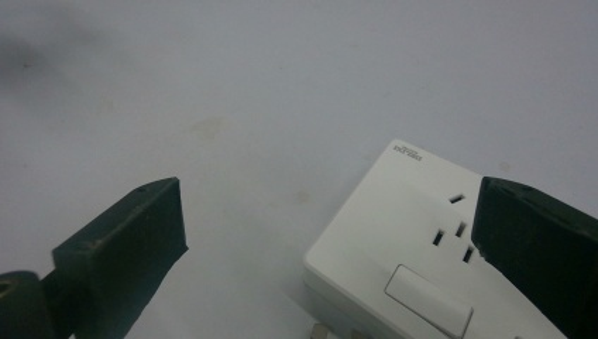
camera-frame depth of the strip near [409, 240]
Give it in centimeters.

13.0 centimeters

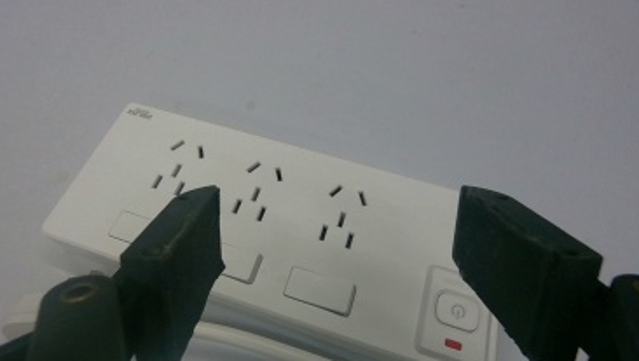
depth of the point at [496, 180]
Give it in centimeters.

22.6 centimeters

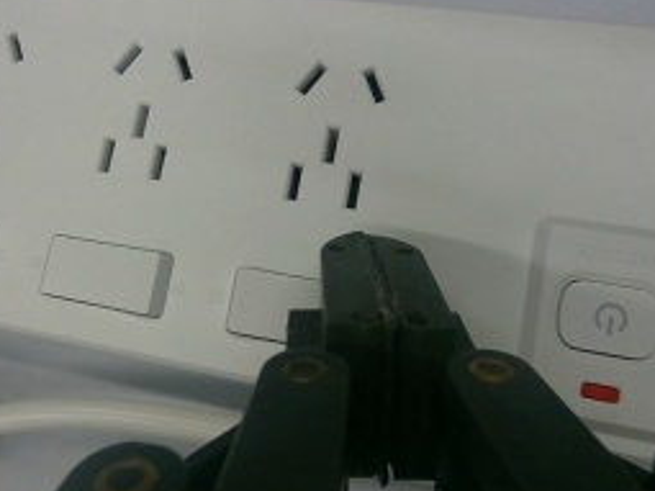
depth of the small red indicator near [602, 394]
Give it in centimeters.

10.3 centimeters

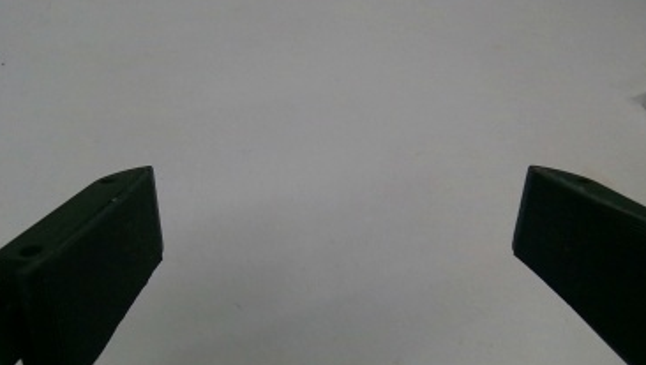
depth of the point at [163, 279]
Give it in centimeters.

17.5 centimeters

